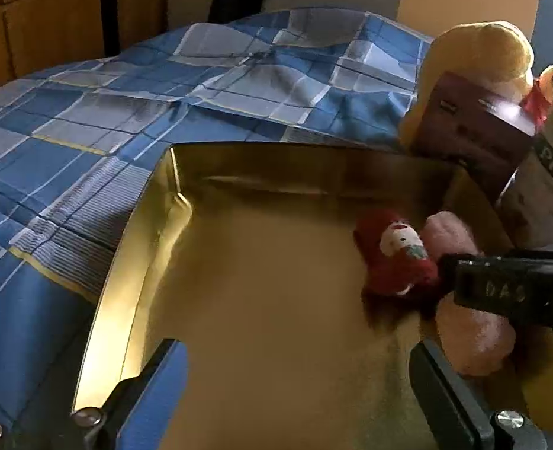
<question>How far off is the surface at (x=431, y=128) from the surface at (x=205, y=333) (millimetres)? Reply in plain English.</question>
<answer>Around 258 millimeters, point to point.</answer>
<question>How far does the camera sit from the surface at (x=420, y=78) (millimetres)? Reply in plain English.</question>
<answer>Roughly 391 millimeters.</answer>
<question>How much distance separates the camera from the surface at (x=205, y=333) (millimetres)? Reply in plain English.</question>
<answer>Its depth is about 231 millimeters.</answer>
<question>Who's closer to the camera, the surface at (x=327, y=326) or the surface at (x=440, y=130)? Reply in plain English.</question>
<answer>It's the surface at (x=327, y=326).</answer>
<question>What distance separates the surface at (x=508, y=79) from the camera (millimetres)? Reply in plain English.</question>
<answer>The camera is 260 millimeters from the surface at (x=508, y=79).</answer>
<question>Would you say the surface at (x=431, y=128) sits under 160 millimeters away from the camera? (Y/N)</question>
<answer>N</answer>
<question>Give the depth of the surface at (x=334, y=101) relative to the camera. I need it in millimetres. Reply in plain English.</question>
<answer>Around 487 millimeters.</answer>
